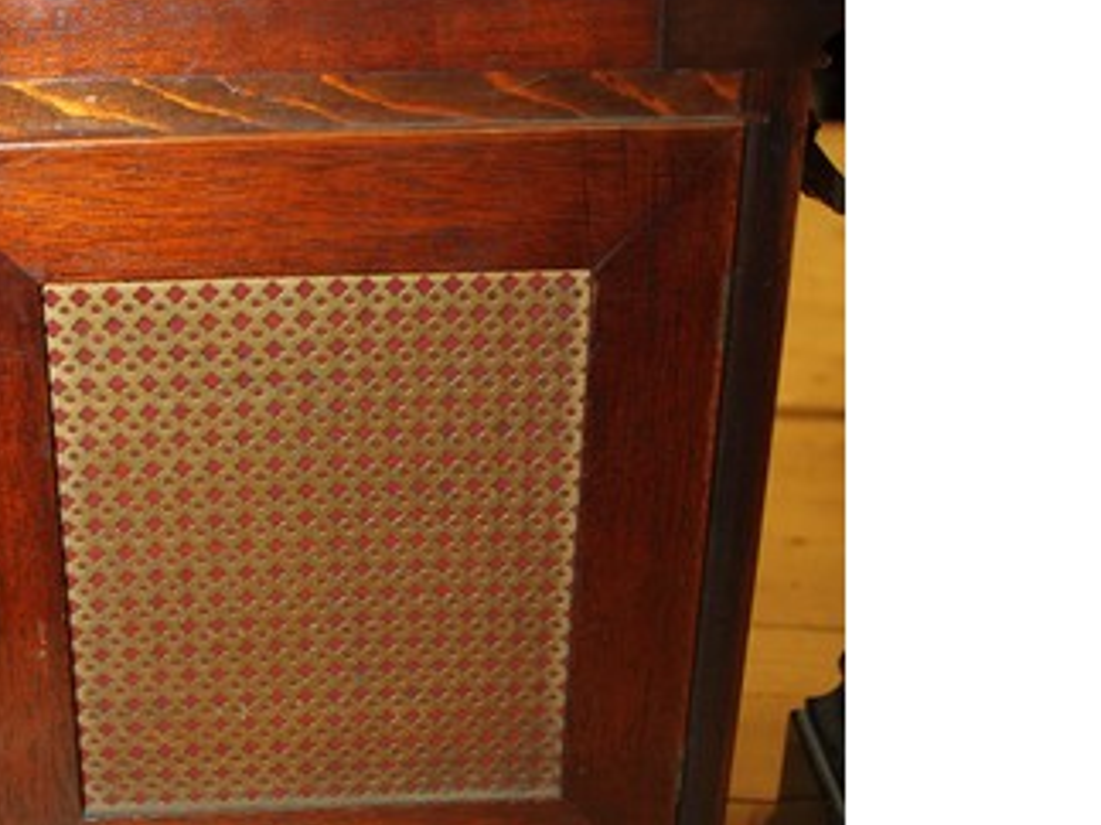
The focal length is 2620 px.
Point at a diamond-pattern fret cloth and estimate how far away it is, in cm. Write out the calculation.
Location: (318, 536)
Edge pixels: (236, 802), (400, 277)
Apparent size = sqrt((400 - 236)^2 + (802 - 277)^2) = 550 px
Actual size: about 16.0 cm
Depth = focal length * actual size / apparent size = 2620 * 16.0 / 550 = 76.2 cm
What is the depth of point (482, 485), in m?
0.756
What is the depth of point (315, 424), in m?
0.747
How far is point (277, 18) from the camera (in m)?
0.707
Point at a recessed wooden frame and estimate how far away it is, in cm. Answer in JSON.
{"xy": [311, 233], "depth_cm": 72.4}
